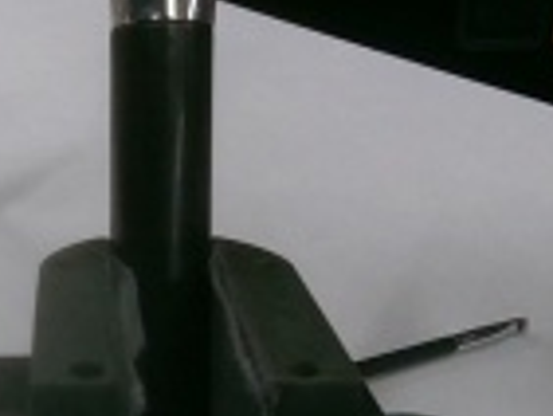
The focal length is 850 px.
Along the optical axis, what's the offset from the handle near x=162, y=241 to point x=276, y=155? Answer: by 31.7 cm
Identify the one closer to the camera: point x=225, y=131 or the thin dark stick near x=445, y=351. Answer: The thin dark stick near x=445, y=351 is nearer the lens.
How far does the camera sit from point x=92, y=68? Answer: The camera is 43.9 cm from point x=92, y=68.
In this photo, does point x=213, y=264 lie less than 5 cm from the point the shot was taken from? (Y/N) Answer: N.
